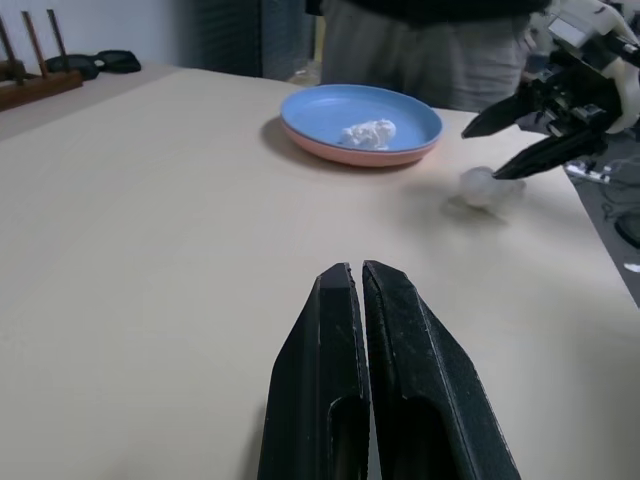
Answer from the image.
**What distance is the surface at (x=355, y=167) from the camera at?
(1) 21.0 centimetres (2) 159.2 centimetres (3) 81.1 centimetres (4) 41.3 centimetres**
(4) 41.3 centimetres

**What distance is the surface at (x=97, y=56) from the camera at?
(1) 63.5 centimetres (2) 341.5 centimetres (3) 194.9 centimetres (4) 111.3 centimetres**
(1) 63.5 centimetres

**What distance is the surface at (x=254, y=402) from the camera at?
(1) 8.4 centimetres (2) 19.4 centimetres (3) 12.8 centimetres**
(2) 19.4 centimetres

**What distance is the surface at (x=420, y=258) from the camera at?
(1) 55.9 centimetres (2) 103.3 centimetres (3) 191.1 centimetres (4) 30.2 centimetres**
(4) 30.2 centimetres

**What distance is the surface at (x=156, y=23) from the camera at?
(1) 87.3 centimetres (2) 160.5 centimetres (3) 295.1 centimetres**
(1) 87.3 centimetres

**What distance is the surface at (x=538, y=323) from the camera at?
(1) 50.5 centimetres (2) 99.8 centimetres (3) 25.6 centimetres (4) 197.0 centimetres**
(3) 25.6 centimetres

